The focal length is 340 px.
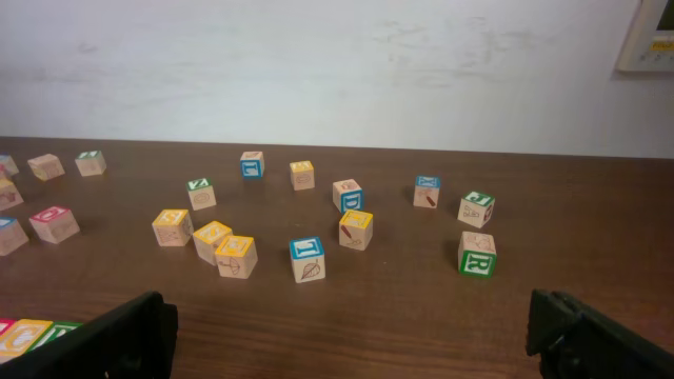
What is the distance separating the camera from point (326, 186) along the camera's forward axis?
1.658 feet

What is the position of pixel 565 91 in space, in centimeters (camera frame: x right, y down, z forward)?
(36.7, -15.5, 53.8)

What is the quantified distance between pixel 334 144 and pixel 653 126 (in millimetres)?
523

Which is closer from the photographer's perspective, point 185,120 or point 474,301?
point 474,301

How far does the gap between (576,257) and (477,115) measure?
0.292 metres

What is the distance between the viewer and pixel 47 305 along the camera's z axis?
316 millimetres

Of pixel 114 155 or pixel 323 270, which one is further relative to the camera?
pixel 114 155

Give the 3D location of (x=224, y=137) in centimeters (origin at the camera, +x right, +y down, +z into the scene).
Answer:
(-21.1, -9.9, 66.0)

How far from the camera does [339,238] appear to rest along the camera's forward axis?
0.383 m

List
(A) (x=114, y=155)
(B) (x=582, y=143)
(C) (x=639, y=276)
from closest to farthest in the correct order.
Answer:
(C) (x=639, y=276)
(B) (x=582, y=143)
(A) (x=114, y=155)

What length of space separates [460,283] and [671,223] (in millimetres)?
298

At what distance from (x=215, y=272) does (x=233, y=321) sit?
71 millimetres

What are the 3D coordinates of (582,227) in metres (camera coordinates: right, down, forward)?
(0.298, 0.047, 0.405)

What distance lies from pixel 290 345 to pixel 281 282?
72 millimetres

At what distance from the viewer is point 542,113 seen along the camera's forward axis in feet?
1.833

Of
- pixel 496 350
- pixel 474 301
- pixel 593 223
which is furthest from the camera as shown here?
pixel 593 223

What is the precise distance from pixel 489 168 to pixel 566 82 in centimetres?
17.8

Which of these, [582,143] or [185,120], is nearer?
[582,143]

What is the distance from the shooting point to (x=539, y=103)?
553 millimetres

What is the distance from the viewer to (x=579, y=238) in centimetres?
38.8

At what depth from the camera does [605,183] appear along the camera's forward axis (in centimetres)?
49.6

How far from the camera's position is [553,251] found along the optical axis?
1.215 ft

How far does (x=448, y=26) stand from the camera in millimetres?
516
